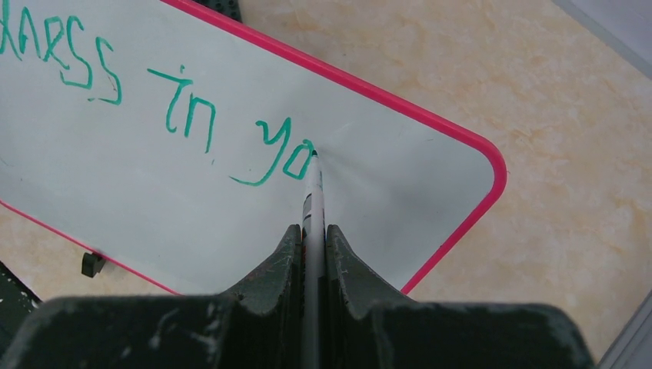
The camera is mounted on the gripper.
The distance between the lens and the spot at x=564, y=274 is 392 millimeters.
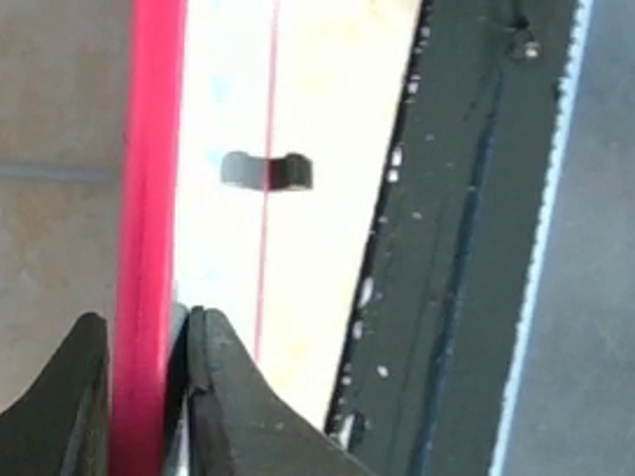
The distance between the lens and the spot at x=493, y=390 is 551 millimeters.
